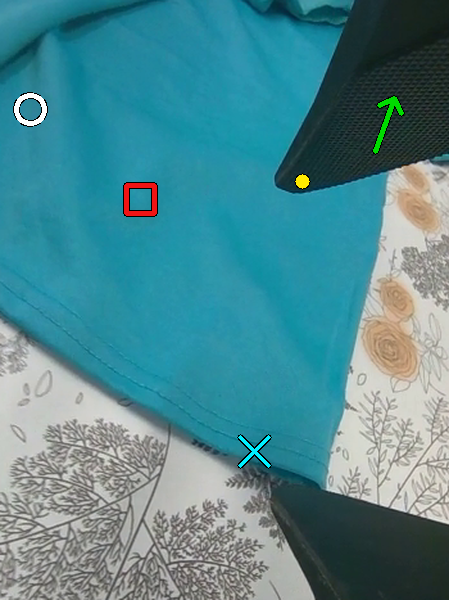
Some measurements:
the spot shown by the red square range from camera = 0.251 metres
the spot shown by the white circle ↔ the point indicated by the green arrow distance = 0.207 metres
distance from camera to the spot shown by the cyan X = 0.202 metres
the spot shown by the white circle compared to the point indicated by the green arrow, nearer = the point indicated by the green arrow
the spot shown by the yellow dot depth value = 0.141 metres
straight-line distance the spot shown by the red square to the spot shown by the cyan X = 0.132 metres
